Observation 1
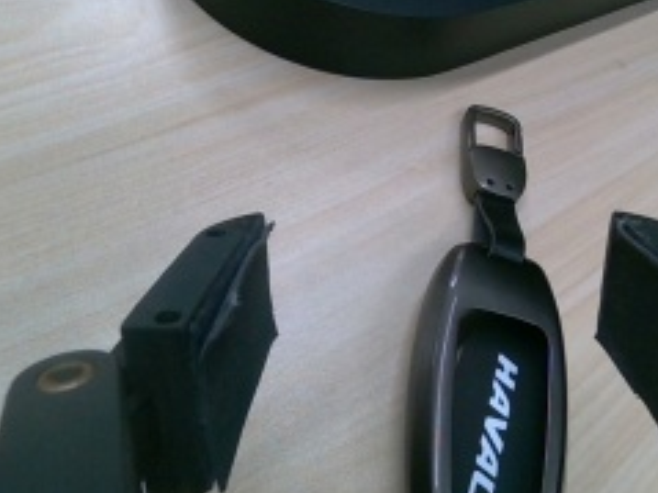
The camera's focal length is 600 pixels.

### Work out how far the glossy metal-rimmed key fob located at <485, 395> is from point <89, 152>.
12.7 centimetres.

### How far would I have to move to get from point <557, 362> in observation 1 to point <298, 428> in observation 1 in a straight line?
6.8 centimetres.

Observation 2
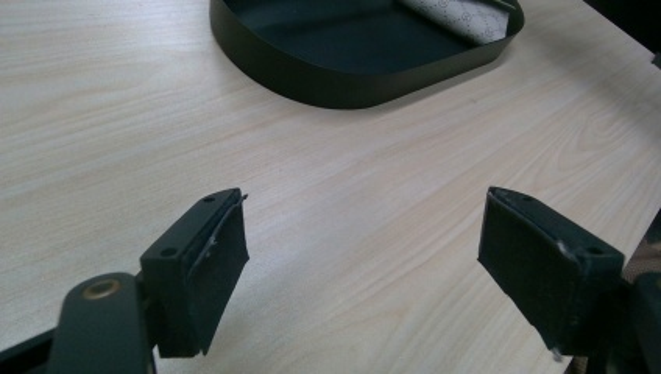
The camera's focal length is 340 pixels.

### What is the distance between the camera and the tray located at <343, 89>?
19.9 centimetres.

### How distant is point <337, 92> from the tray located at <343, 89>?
0.4 centimetres.

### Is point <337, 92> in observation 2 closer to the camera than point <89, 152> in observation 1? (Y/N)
N.

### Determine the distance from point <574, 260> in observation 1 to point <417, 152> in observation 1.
6.3 centimetres.

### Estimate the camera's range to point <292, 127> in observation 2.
19.5 centimetres.

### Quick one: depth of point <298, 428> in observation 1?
15.0 centimetres.

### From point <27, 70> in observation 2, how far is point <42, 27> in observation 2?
3.3 centimetres.

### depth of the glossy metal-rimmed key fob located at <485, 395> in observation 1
14.6 centimetres.

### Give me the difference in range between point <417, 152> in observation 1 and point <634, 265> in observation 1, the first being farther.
11.3 centimetres.

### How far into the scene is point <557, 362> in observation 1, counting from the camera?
15.1 centimetres.

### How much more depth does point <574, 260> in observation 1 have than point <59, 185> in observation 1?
2.5 centimetres.

